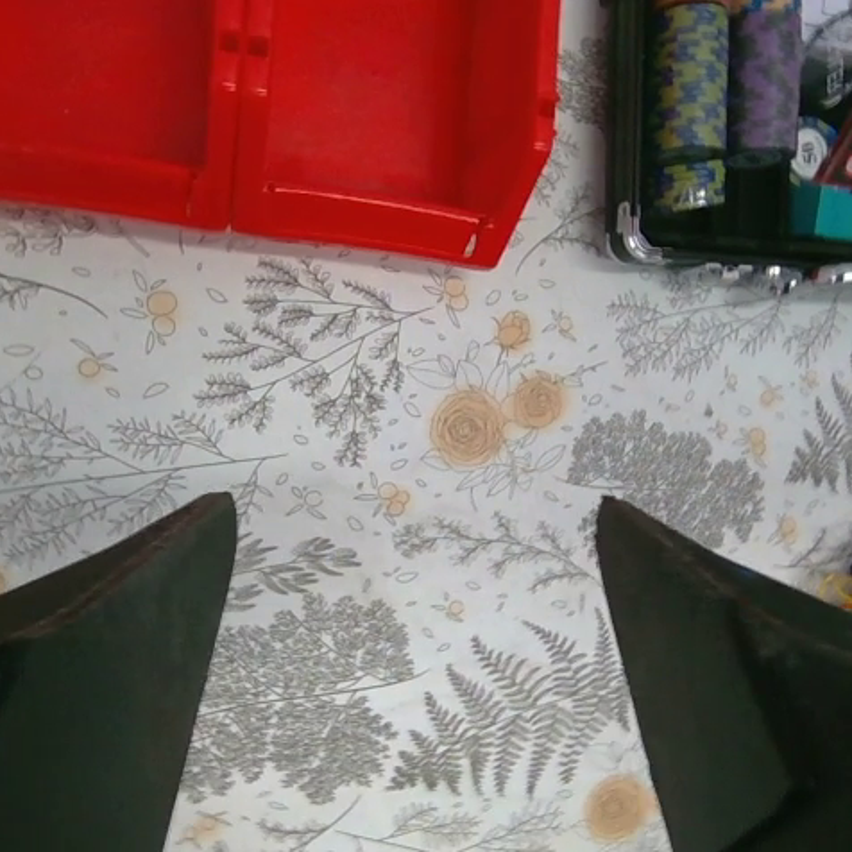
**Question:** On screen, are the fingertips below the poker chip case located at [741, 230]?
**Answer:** yes

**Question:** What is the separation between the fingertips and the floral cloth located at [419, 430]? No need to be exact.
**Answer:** 20 centimeters

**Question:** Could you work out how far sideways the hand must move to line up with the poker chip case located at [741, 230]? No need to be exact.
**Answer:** 17 centimeters to the right

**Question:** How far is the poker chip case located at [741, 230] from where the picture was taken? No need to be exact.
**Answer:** 37 centimeters

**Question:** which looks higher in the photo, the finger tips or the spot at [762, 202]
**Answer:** the spot at [762, 202]

